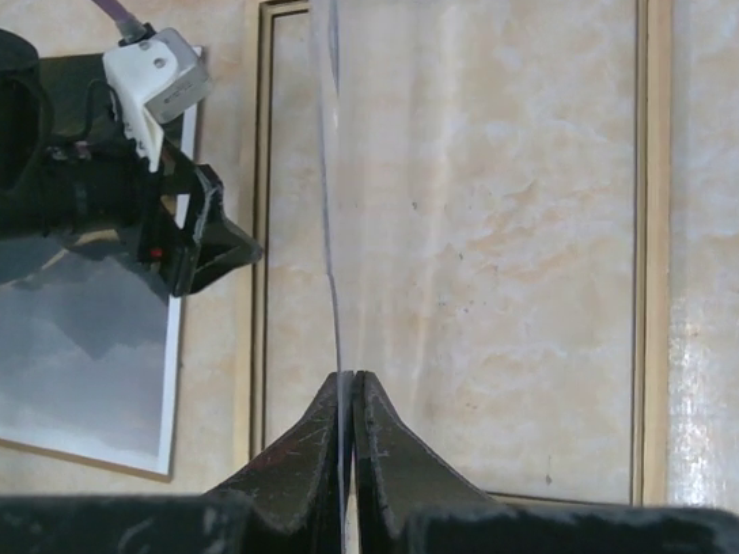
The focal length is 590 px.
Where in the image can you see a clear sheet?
[332, 239]

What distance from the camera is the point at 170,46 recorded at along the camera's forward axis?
34.3cm

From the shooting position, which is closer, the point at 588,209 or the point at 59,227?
the point at 59,227

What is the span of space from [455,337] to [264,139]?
24.2 centimetres

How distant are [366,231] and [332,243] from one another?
1.24 inches

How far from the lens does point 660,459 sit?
41.3cm

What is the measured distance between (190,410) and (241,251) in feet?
0.59

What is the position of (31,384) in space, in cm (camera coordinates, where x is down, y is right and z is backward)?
(11.0, -34.5, -59.2)

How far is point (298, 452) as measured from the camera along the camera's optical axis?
0.09 meters

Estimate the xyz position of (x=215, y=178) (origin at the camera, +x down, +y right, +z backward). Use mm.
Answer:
(-61, -96, -366)

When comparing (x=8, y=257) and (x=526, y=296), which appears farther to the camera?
(x=8, y=257)

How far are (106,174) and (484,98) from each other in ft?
0.93

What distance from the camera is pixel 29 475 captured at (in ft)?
1.94

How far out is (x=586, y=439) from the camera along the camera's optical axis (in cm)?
43.1

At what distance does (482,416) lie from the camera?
1.492ft

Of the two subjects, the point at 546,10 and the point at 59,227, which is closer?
the point at 59,227

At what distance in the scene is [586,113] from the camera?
17.42 inches

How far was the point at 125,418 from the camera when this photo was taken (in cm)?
55.4
